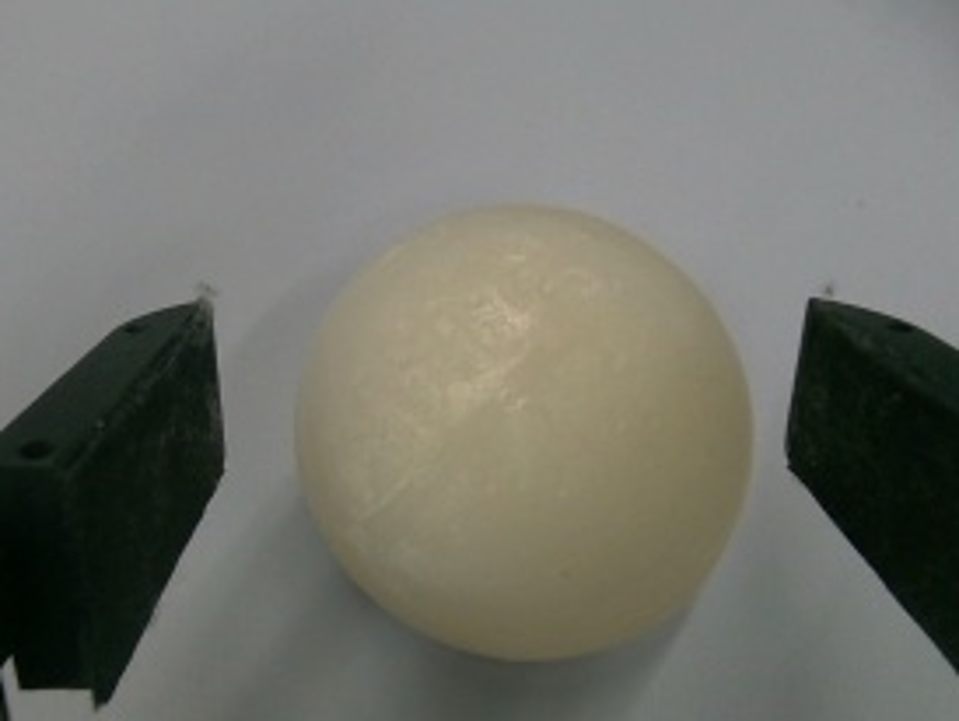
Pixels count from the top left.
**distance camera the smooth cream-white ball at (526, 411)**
104 mm

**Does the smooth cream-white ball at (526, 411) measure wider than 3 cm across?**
Yes

